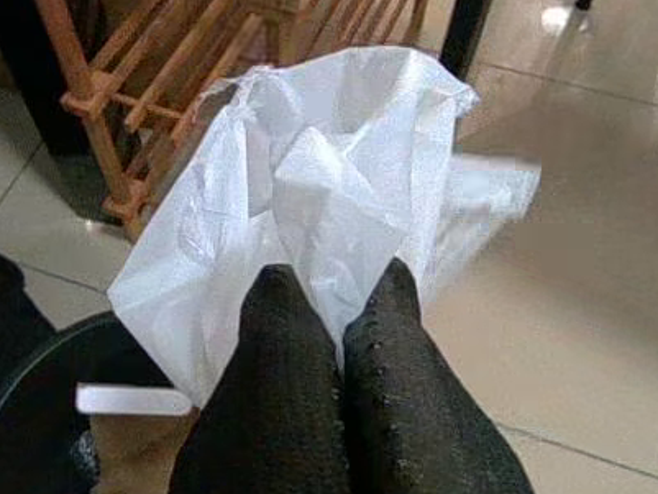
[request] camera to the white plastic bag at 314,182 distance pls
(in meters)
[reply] About 0.089 m
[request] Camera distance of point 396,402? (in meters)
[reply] About 0.065 m
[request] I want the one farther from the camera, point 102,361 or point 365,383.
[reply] Point 102,361
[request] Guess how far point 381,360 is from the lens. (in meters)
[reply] About 0.070 m
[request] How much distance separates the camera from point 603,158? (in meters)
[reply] About 0.899 m
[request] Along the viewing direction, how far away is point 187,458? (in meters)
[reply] About 0.064 m
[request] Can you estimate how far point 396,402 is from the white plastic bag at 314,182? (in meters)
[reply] About 0.035 m
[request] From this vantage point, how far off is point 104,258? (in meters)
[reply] About 0.794 m
